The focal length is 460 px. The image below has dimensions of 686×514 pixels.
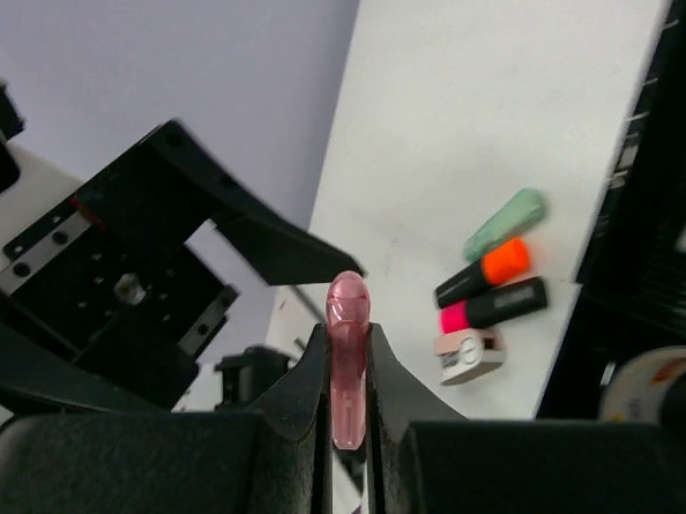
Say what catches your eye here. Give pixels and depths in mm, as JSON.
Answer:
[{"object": "small white block", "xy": [471, 354], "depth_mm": 344}, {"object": "green highlighter", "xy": [505, 223], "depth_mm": 353}]

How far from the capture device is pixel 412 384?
9.5cm

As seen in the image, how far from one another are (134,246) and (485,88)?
0.330 meters

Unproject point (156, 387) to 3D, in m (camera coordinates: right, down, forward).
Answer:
(-0.087, 0.061, 0.211)

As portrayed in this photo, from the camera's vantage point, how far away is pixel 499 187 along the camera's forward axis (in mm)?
376

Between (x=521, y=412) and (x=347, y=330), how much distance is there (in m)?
0.258

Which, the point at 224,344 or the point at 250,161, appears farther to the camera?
the point at 224,344

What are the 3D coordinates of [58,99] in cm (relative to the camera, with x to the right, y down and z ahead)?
(-37.7, -20.8, 61.2)

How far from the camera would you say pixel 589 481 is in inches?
1.16

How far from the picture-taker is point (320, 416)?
0.081m

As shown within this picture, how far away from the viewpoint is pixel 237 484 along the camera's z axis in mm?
31

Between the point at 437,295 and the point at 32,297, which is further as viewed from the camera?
the point at 437,295

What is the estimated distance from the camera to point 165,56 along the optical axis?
64.4 centimetres

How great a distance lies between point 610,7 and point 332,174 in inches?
17.38

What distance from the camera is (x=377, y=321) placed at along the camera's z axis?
52.5 centimetres

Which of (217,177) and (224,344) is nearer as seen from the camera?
(217,177)

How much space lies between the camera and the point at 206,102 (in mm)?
682

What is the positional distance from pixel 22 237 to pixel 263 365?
0.342 metres
